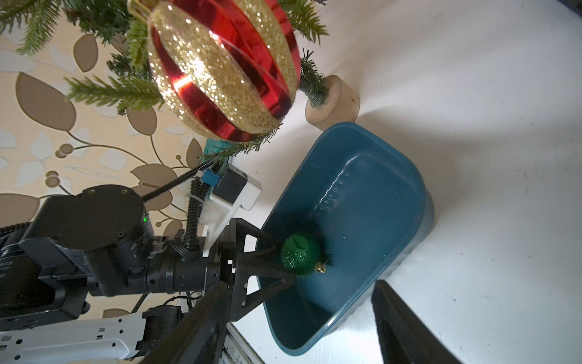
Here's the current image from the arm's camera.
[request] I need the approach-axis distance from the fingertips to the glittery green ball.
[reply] Approximately 15.3 centimetres
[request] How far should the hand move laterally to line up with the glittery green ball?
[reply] 0.8 centimetres to the right
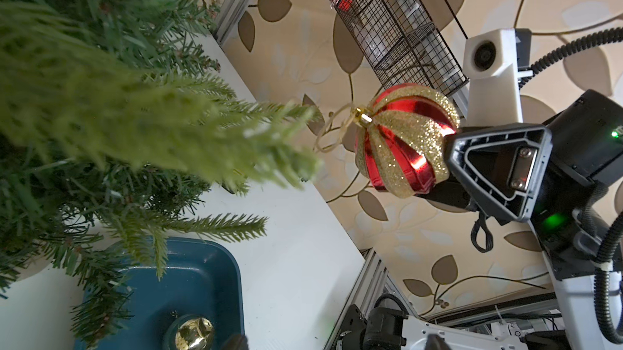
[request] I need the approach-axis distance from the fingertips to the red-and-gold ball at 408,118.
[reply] Approximately 10.7 centimetres
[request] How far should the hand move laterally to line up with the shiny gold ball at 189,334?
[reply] 18.1 centimetres to the left
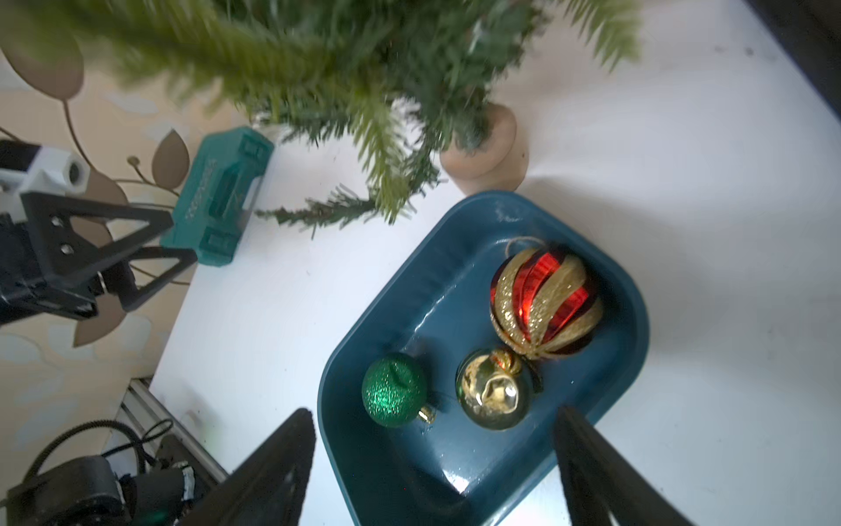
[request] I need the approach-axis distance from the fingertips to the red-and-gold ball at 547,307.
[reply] Approximately 9.2 centimetres
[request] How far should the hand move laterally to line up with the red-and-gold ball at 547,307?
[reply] 7.6 centimetres to the right
